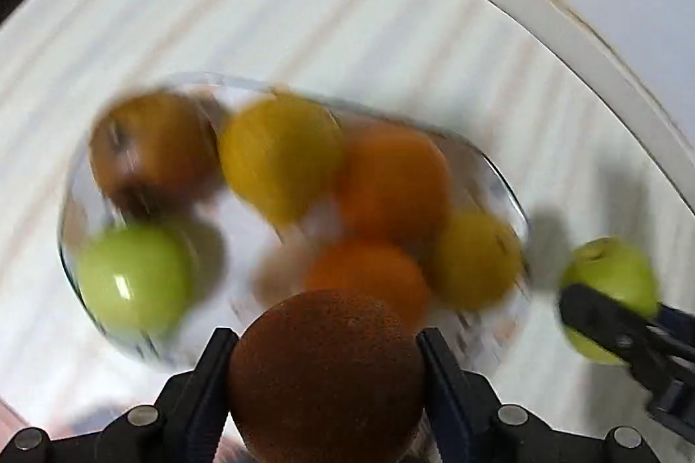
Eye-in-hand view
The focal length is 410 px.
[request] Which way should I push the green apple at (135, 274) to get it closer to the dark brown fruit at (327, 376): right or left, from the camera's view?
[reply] Right
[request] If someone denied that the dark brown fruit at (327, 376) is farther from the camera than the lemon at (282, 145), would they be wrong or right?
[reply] Right
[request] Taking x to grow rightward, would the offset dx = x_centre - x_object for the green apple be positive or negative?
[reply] Positive
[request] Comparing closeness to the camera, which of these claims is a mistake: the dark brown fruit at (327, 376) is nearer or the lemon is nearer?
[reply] The lemon is nearer
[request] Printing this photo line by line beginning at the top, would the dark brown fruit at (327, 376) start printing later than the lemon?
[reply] Yes
